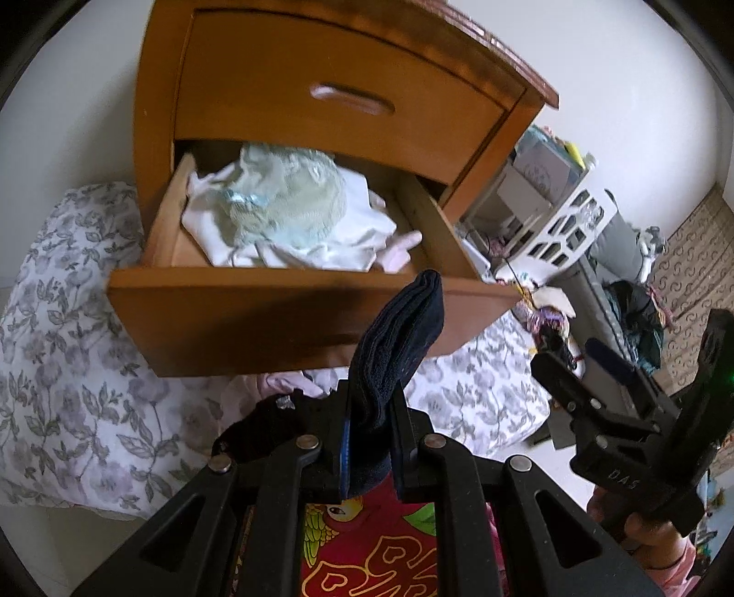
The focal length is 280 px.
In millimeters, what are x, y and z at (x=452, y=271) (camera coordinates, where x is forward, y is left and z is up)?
(365, -117, 60)

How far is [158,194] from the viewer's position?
0.793 ft

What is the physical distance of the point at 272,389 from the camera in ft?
1.048

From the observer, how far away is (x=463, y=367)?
1.823 feet

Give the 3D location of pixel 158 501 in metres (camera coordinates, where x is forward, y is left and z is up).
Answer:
(0.227, 0.267, -0.239)

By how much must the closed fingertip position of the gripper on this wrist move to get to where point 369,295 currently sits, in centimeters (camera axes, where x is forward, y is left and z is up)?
(7.1, -0.3, 5.0)

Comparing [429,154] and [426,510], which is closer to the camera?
[426,510]

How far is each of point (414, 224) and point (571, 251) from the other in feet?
2.563

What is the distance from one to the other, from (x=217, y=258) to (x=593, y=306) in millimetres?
1113

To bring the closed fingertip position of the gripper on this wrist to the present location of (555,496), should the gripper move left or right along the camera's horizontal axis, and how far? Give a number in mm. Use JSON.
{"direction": "right", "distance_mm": 49}

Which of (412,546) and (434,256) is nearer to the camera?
(412,546)

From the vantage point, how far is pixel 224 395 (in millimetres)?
341

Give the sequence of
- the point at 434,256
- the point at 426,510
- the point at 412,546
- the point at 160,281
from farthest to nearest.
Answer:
1. the point at 434,256
2. the point at 426,510
3. the point at 412,546
4. the point at 160,281

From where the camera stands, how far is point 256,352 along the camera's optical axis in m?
0.229

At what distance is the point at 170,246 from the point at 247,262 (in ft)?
0.282

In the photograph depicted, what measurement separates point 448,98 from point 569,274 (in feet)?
3.053

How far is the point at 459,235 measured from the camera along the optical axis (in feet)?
2.820

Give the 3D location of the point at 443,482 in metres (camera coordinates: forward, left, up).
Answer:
(0.062, -0.020, -0.043)

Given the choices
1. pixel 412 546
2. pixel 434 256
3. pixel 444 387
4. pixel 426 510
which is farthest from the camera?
pixel 444 387

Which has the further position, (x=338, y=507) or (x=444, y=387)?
(x=444, y=387)

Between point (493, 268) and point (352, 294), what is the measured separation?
0.759m

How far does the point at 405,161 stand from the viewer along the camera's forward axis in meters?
0.323

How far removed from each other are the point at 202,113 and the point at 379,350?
0.288 meters

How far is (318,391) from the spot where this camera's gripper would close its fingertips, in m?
0.245

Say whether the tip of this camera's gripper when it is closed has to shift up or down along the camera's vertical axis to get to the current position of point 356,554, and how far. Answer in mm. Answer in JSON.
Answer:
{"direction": "down", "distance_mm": 152}

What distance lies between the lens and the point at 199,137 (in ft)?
0.706

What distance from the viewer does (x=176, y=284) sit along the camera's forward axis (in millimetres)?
137
